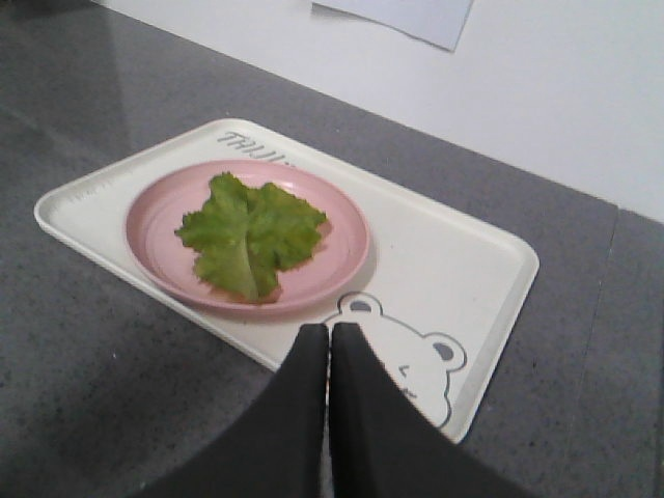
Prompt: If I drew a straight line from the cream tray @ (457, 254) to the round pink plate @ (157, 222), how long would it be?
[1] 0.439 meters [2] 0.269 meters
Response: [2] 0.269 meters

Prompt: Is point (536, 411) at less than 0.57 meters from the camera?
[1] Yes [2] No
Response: [1] Yes

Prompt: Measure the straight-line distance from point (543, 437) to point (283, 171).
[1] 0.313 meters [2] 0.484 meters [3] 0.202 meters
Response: [1] 0.313 meters

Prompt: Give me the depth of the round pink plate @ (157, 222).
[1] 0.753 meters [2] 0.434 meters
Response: [2] 0.434 meters

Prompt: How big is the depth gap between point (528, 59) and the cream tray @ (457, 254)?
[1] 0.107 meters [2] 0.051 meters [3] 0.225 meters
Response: [1] 0.107 meters

